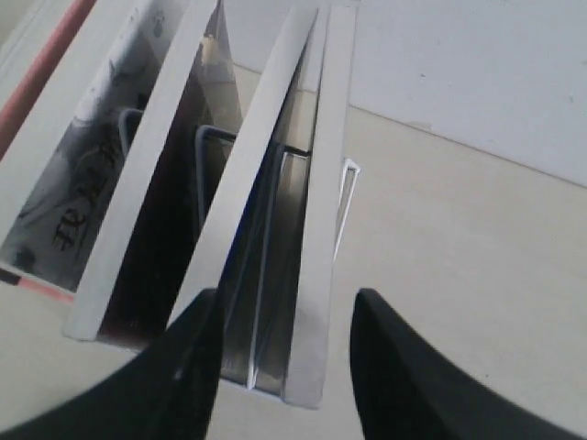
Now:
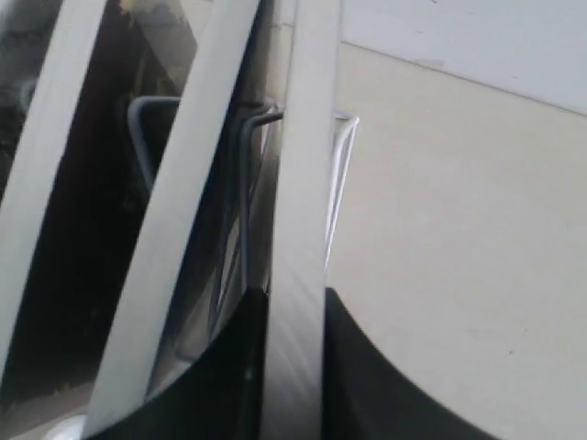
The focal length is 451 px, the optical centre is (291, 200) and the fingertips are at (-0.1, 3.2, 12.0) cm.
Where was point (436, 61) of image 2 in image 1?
[425, 124]
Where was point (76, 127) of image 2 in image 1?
[167, 147]
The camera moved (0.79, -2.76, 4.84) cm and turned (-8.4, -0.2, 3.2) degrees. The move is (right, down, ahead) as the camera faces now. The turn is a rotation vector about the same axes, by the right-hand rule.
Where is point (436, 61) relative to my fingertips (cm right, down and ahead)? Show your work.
Same point in image 1: (425, 124)
Lens distortion: small
With the camera's turn undone = (425, 124) rotated by (8.4, 0.2, -3.2) degrees = (425, 46)
Shift in y = 46 - 61 = -15 px
Pixels from centre = 46 - 200 = -154 px
Depth = (focal length * move down - pixels from centre * move ahead) / shift = (451 * (-2.76) - (-154) * 4.84) / (-15) = (-1244.76 - (-745.36)) / (-15) = -499.4 / (-15) = 33.3 cm
Right of the camera = (x - centre x) * depth / focal length = (436 - 291) * 33.3 / 451 = 10.7 cm
Down from the camera = (y - centre y) * depth / focal length = (61 - 200) * 33.3 / 451 = -10.3 cm
From the fingertips = (right, down, depth) - fingertips = (10.7, -10.3, 33.3) - (-0.1, 3.2, 12.0) = (10.8, -13.5, 21.3) cm
Between the fingers? no
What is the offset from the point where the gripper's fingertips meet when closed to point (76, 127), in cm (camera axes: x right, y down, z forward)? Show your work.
Same point in image 1: (167, 147)
Lens distortion: small
With the camera's turn undone = (167, 147) rotated by (8.4, 0.2, -3.2) degrees = (161, 86)
Shift in x = 161 - 76 = 85 px
Pixels from centre = 161 - 291 = -130 px
Depth = (focal length * move right - pixels from centre * move ahead) / shift = (451 * 0.79 - (-130) * 4.84) / 85 = (356.29 - (-629.2)) / 85 = 985.49 / 85 = 11.6 cm
Right of the camera = (x - centre x) * depth / focal length = (76 - 291) * 11.6 / 451 = -5.5 cm
Down from the camera = (y - centre y) * depth / focal length = (127 - 200) * 11.6 / 451 = -1.9 cm
From the fingertips = (right, down, depth) - fingertips = (-5.5, -1.9, 11.6) - (-0.1, 3.2, 12.0) = (-5.4, -5.1, -0.4) cm
Between the fingers? no
